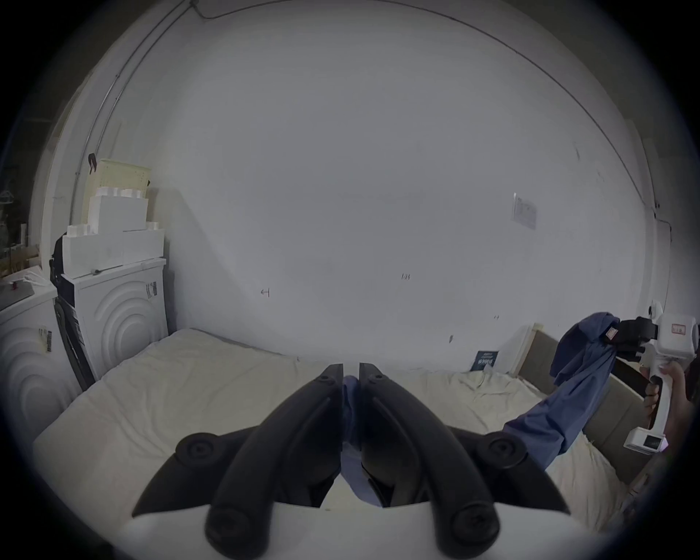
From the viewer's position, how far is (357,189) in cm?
88.5

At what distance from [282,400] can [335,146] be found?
1.086 meters

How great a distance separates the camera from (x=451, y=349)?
1.020 m

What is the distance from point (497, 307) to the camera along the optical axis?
0.976m

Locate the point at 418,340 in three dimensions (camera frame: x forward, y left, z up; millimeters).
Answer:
(1008, -352, -308)

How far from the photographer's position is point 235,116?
31.55 inches

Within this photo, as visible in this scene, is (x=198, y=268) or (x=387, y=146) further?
(x=198, y=268)

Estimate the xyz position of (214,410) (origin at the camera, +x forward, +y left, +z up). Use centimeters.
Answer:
(47.4, 42.5, -40.7)

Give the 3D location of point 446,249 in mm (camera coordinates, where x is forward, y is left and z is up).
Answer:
(927, -466, 151)

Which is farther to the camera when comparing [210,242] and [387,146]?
[210,242]

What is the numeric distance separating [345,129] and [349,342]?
105.8 centimetres

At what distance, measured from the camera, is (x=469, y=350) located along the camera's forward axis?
1022mm

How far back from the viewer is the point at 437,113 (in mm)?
797

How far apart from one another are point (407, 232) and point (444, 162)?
16.40 inches

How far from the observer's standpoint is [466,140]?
2.689 ft

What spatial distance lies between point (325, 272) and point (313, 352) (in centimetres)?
42.5

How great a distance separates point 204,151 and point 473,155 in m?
1.486

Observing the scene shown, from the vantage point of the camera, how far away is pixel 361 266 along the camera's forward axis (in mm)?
948

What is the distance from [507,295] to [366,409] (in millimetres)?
1254

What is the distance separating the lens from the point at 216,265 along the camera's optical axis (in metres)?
0.961
